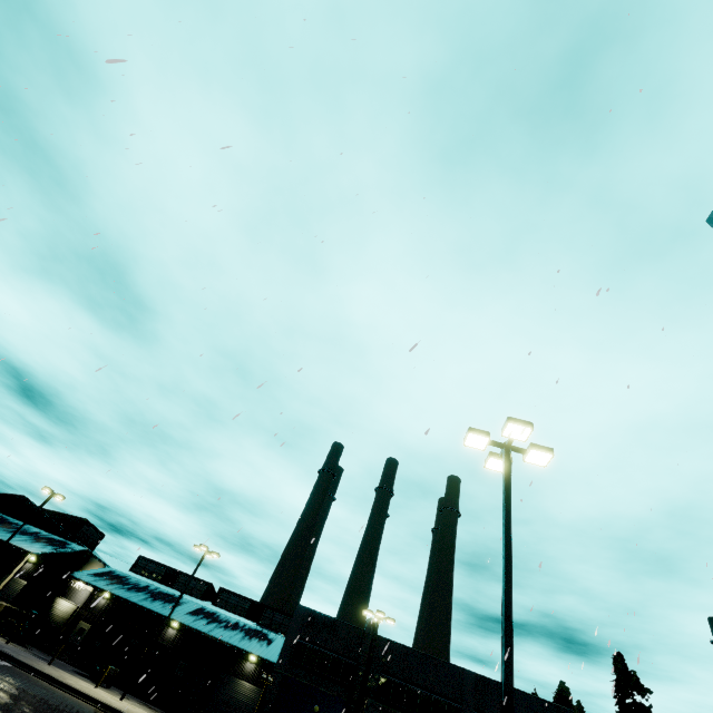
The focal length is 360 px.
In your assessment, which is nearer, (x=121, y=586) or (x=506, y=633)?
(x=506, y=633)

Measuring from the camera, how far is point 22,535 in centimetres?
3678

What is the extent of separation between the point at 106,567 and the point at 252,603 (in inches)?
702

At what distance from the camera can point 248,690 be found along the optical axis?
1410 inches

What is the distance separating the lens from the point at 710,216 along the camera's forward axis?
6.61 m

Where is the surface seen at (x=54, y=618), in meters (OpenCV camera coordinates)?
(-31.63, 27.44, 37.28)

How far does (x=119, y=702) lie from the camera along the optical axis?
2320 centimetres

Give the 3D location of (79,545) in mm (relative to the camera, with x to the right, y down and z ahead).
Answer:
(-30504, 20807, 39281)

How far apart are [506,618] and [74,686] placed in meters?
27.9

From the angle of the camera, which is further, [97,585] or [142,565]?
[142,565]

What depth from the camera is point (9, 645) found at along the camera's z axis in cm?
2581

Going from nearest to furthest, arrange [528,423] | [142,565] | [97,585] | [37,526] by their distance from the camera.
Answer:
[528,423] → [97,585] → [37,526] → [142,565]

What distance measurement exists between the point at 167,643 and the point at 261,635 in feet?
33.6

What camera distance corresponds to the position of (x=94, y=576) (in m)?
38.7

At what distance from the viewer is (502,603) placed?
25.6ft

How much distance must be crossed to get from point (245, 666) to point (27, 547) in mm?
24443

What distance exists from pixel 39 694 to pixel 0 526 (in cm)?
2947

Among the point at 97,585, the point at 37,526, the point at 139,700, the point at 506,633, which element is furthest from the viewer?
the point at 37,526

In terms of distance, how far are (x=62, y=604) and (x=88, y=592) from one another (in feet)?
9.52

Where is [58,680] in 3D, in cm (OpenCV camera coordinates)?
(-1772, 1925, 2120)

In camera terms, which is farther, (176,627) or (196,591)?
(196,591)

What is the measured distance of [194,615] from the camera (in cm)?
3709

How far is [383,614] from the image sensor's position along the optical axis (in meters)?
26.9
